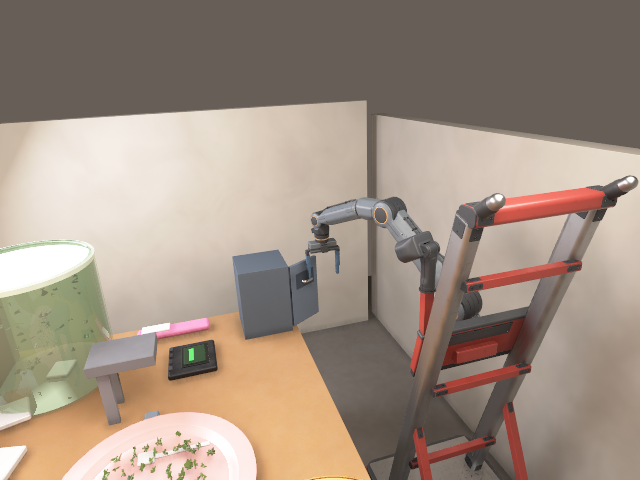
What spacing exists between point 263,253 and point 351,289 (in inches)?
54.46

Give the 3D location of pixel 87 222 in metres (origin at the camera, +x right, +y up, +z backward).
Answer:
(-1.428, 0.108, -2.662)

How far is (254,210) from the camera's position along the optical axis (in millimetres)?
2942

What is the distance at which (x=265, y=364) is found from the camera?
1.851 meters

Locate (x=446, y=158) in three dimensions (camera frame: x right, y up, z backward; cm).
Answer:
(65.5, 42.2, -224.2)

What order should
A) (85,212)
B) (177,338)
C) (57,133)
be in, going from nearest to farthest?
(177,338) < (57,133) < (85,212)

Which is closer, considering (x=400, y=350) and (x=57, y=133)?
(x=57, y=133)

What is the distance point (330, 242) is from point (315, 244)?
73 millimetres

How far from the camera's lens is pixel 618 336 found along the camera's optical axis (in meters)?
1.424

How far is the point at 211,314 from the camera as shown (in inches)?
121.99

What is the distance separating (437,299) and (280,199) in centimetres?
189.2

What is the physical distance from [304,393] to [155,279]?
5.394 ft

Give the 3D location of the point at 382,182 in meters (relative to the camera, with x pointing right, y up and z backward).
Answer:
(0.441, 0.405, -3.056)

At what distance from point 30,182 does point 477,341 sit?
2.529 m

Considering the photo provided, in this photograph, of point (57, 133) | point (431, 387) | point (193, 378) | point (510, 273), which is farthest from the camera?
point (57, 133)

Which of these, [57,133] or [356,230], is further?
[356,230]

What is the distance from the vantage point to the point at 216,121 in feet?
8.818

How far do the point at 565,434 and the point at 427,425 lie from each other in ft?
2.805

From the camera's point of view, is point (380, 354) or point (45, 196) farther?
point (380, 354)

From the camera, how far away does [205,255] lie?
2.945 metres

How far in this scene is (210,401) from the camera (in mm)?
1651

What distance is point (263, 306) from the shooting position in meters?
2.002

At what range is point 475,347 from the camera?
4.773ft
